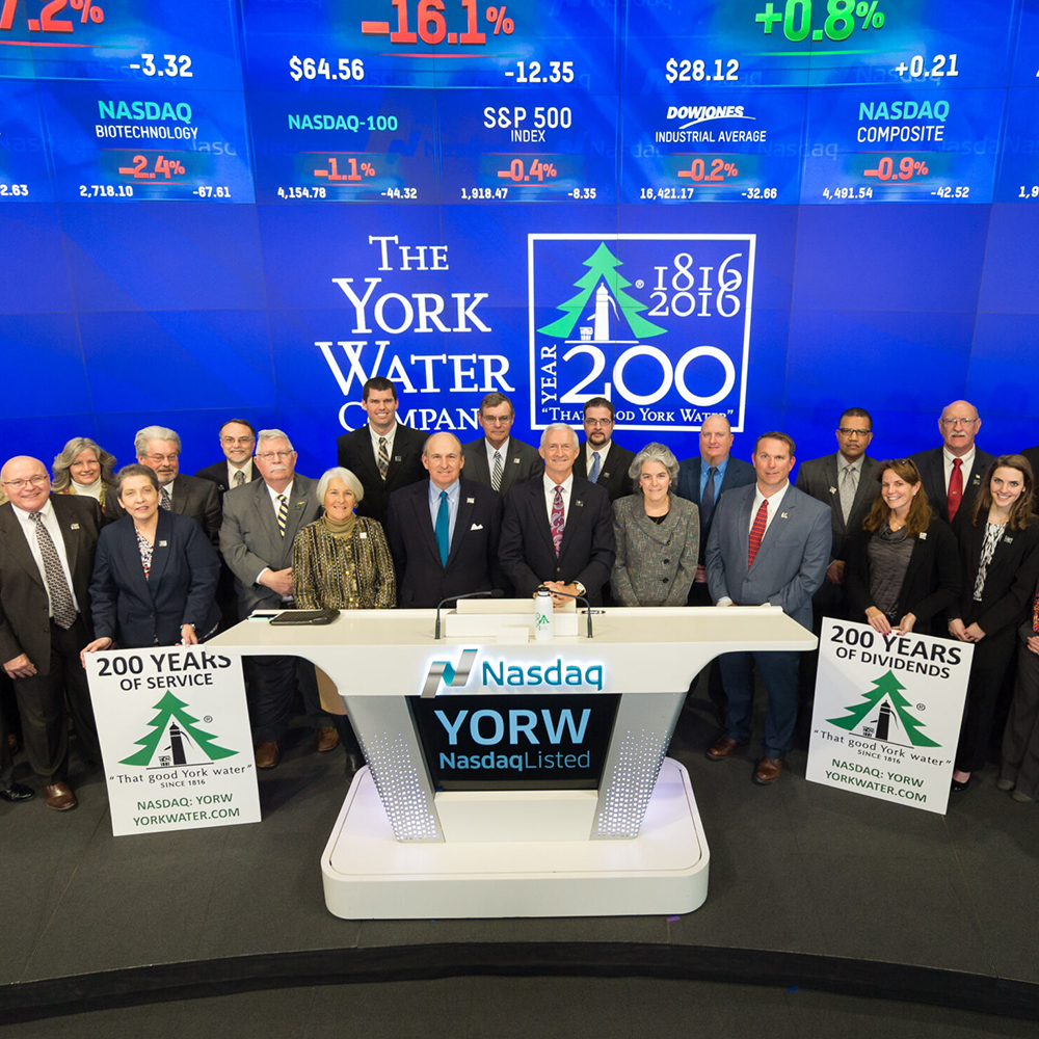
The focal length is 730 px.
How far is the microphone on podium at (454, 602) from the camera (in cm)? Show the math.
Edge pixels: (434, 637), (503, 591)
Actual size: about 42.8 cm
Apparent size = sqrt((503 - 434)^2 + (637 - 591)^2) = 83 px
Distance from the camera = focal length * actual size / apparent size = 730 * 42.8 / 83 = 376.4 cm
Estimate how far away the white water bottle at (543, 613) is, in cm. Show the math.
Edge pixels: (543, 587), (543, 640)
Actual size: about 18.3 cm
Apparent size = 640 - 587 = 53 px
Distance from the camera = focal length * actual size / apparent size = 730 * 18.3 / 53 = 252.1 cm
